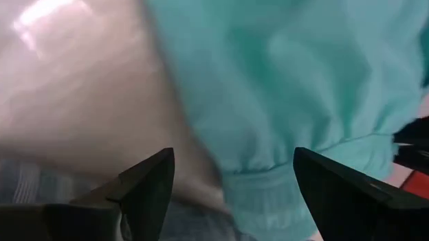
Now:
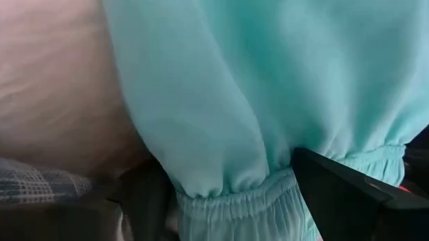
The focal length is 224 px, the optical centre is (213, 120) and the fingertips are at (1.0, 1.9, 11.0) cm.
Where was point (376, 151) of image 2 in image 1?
[365, 138]
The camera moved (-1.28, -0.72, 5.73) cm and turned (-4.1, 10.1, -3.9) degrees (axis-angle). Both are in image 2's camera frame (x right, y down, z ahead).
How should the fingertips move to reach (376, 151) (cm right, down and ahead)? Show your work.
Same point in image 1: (365, 138)
Lens distortion: small
With the camera's turn undone = (365, 138) rotated by (4.1, -10.1, 3.9) degrees = (312, 129)
Disparity in x = 312 - 376 = -64 px
Pixels from centre = 312 - 213 = 99 px
Depth = (focal length · move right - pixels from centre · move ahead) / disparity = (224 · (-1.28) - 99 · 5.73) / (-64) = (-286.72 - 567.27) / (-64) = -853.99 / (-64) = 13.3 cm
Right of the camera = (x - centre x) · depth / focal length = (376 - 213) · 13.3 / 224 = 9.7 cm
Down from the camera = (y - centre y) · depth / focal length = (151 - 120) · 13.3 / 224 = 1.8 cm
From the fingertips = (right, down, depth) - fingertips = (9.7, 1.8, 13.3) - (1.0, 1.9, 11.0) = (8.7, -0.1, 2.3) cm
Would the fingertips close on that exact spot? no
